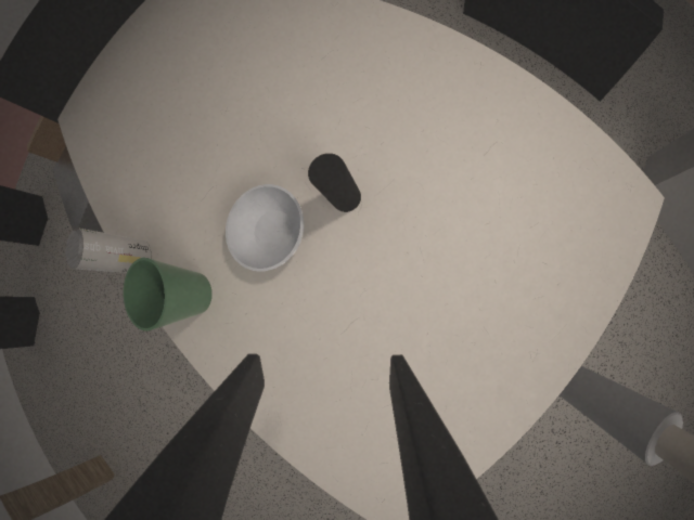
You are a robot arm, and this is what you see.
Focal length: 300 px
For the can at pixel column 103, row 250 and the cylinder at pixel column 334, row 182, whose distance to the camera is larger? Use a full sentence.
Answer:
Comparing the can at pixel column 103, row 250 with the cylinder at pixel column 334, row 182, the object at greater depth is the can.
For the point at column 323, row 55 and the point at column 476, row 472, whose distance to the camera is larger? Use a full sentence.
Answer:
Comparing the point at column 323, row 55 with the point at column 476, row 472, the object at greater depth is the point at column 323, row 55.
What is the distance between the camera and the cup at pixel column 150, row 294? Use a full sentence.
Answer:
The depth of the cup at pixel column 150, row 294 is 31.7 centimeters.
